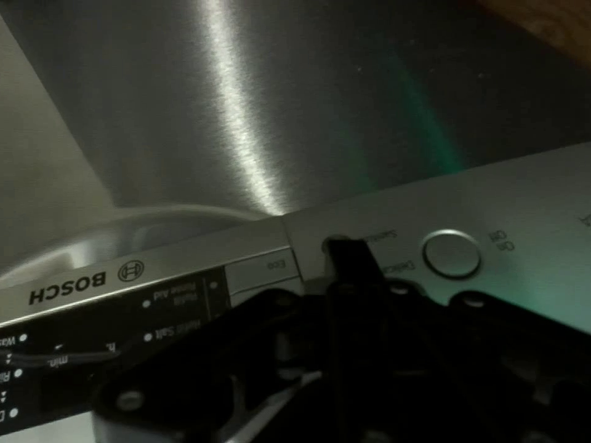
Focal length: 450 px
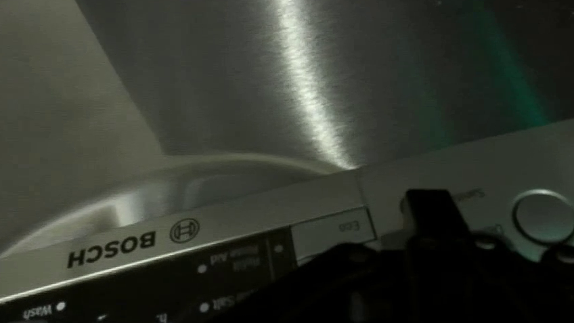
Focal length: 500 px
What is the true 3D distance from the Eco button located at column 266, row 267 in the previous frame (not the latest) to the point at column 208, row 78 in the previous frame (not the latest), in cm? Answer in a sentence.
From the Eco button located at column 266, row 267 in the previous frame (not the latest) to the point at column 208, row 78 in the previous frame (not the latest) it is 22.7 centimeters.
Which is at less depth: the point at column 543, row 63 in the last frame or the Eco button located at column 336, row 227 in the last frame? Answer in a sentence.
Weighing the point at column 543, row 63 in the last frame against the Eco button located at column 336, row 227 in the last frame for camera distance, the nearer is the Eco button located at column 336, row 227 in the last frame.
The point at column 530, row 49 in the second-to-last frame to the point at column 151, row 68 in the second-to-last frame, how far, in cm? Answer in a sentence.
The distance from the point at column 530, row 49 in the second-to-last frame to the point at column 151, row 68 in the second-to-last frame is 29.2 centimeters.
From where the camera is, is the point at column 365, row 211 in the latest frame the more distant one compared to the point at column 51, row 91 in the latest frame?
No
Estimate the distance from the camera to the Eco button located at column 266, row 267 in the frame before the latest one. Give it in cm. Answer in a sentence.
The Eco button located at column 266, row 267 in the frame before the latest one appears at a camera distance of 18.0 centimeters.
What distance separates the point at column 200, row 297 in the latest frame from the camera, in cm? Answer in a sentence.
The distance from the camera to the point at column 200, row 297 in the latest frame is 17.3 centimeters.
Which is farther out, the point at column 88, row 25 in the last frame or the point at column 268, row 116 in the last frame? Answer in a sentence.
In terms of distance to the camera, between the point at column 88, row 25 in the last frame and the point at column 268, row 116 in the last frame the larger belongs to the point at column 88, row 25 in the last frame.
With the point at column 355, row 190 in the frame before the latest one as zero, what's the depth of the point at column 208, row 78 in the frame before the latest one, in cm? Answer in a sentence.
Seen from the camera, the point at column 208, row 78 in the frame before the latest one lies further off than the point at column 355, row 190 in the frame before the latest one by about 12.0 centimeters.
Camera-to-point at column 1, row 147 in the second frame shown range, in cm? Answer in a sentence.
The photo places the point at column 1, row 147 in the second frame shown at a depth of 30.0 centimeters.
